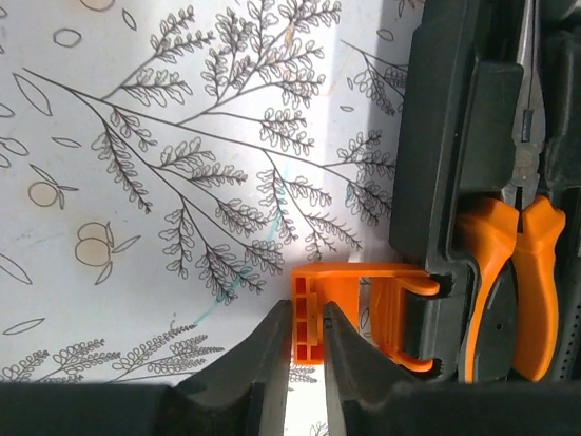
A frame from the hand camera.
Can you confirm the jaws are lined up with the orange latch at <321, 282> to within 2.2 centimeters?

yep

